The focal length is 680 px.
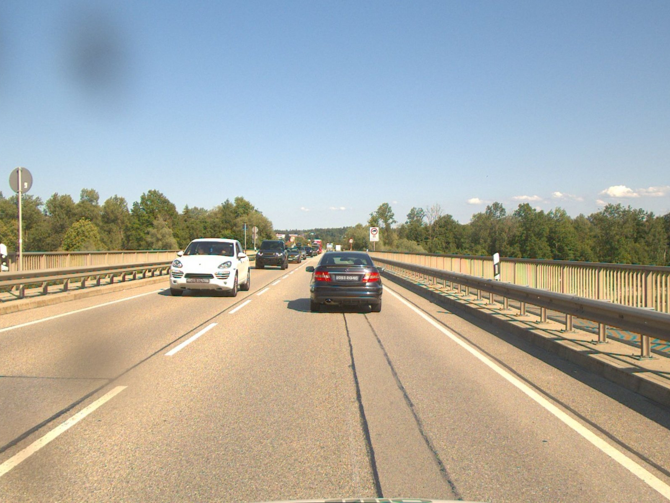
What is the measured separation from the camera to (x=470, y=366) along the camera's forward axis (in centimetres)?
855

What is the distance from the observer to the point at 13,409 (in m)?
6.14

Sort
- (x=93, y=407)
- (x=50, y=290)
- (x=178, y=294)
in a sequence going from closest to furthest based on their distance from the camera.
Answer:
1. (x=93, y=407)
2. (x=50, y=290)
3. (x=178, y=294)

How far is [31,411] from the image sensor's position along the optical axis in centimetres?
611

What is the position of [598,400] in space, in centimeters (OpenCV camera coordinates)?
(264, 142, 676)

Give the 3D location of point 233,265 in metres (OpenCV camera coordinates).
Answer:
(-3.01, 0.41, 20.17)

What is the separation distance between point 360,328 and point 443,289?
9.21 meters

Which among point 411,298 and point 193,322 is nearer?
point 193,322

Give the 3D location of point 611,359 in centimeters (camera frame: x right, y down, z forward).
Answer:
(336, 125, 818)

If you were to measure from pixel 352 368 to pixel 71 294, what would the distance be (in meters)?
11.5

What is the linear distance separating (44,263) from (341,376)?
15.0 m

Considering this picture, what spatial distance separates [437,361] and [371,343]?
5.89 ft

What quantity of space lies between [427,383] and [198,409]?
2618 millimetres

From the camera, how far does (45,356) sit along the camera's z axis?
29.2 feet

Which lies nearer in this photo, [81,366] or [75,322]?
[81,366]

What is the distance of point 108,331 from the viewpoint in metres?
11.6

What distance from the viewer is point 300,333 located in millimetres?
11558

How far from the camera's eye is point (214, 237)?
2201 cm

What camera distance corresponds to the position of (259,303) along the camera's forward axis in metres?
17.4

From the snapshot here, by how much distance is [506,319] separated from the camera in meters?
13.0

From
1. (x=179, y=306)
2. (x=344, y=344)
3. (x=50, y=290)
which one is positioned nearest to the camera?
(x=344, y=344)

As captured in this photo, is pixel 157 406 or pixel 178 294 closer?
pixel 157 406

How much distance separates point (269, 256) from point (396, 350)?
35534mm
